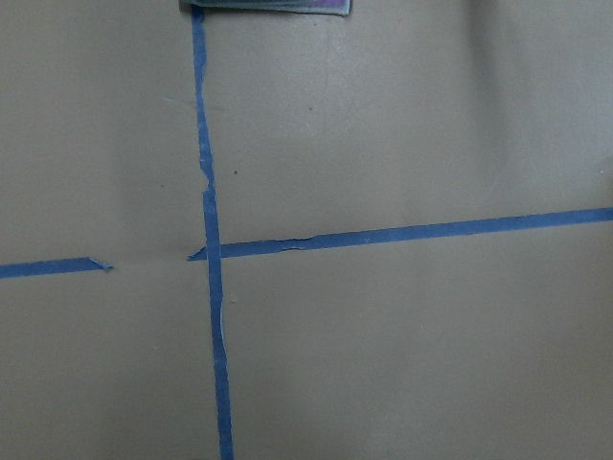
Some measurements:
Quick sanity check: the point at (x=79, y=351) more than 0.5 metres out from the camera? No
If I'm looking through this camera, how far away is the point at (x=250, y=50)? 0.340 metres
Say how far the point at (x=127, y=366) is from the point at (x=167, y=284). 0.064 metres
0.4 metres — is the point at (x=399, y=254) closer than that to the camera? Yes
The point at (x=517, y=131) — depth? 0.338 metres
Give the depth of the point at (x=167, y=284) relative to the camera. 0.323 metres
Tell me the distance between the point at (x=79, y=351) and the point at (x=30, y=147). 0.156 metres
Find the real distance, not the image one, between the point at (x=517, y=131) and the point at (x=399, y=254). 0.131 metres
